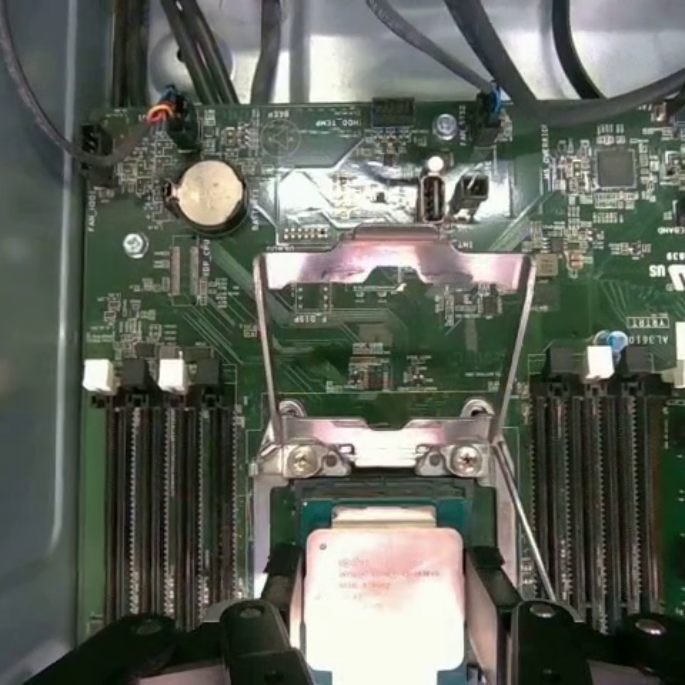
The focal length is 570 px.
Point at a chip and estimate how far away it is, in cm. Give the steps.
Location: (614, 160)
Opposite edges: (597, 168), (635, 168)
Size in the image = 635 − 597 = 38 px
Real size ≈ 1.2 cm
Depth = focal length × real size ÷ size in the image = 570 × 1.2 ÷ 38 = 18.0 cm
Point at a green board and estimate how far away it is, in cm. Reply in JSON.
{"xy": [386, 350], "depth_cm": 16.8}
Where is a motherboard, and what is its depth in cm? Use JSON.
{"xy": [652, 227], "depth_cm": 17.0}
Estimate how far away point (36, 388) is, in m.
0.15
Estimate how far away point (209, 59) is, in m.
0.19
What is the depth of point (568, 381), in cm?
15.9
